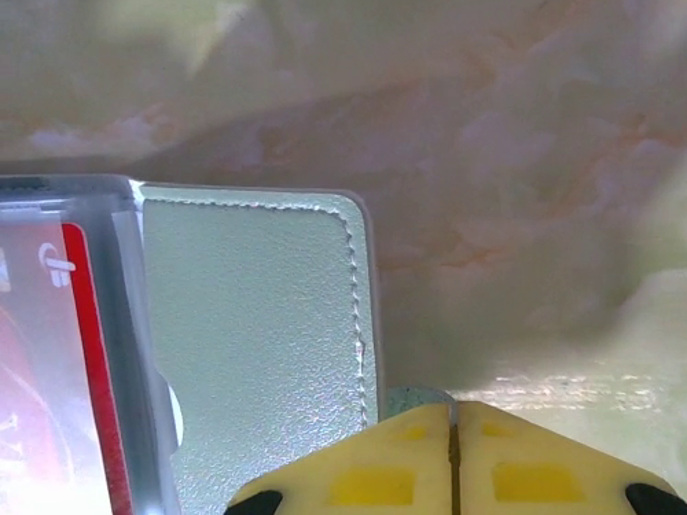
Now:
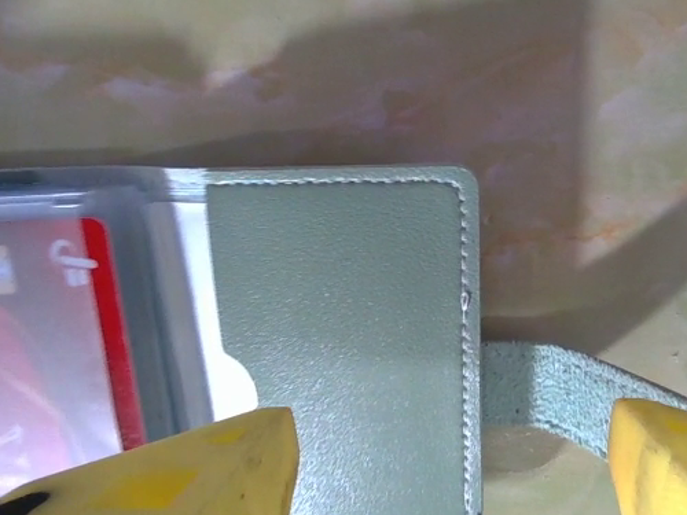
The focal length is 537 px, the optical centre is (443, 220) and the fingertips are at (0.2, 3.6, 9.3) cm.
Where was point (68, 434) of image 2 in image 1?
[55, 426]
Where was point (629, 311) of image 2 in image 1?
[513, 338]
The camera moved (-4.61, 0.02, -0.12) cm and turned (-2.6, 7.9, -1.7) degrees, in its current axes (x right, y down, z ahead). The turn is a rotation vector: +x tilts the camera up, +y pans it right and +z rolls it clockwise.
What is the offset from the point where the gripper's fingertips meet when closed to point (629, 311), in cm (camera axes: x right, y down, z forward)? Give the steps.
Same point in image 1: (513, 338)
Lens distortion: small
Without the rotation = (513, 338) rotated by (2.6, -7.9, 1.7) degrees = (435, 313)
Shift in x = 435 - 629 = -194 px
Pixels from centre = 435 - 443 = -8 px
Depth = (focal length × move right - pixels from centre × move ahead) / shift = (537 × (-4.61) - (-8) × (-0.12)) / (-194) = (-2475.57 - 0.96) / (-194) = -2476.53 / (-194) = 12.8 cm
Right of the camera = (x - centre x) × depth / focal length = (629 - 443) × 12.8 / 537 = 4.4 cm
Down from the camera = (y - centre y) × depth / focal length = (311 - 220) × 12.8 / 537 = 2.2 cm
Offset = (right, down, depth) - fingertips = (4.4, 2.2, 12.8) - (0.2, 3.6, 9.3) = (4.2, -1.4, 3.5) cm
Between the fingers? no
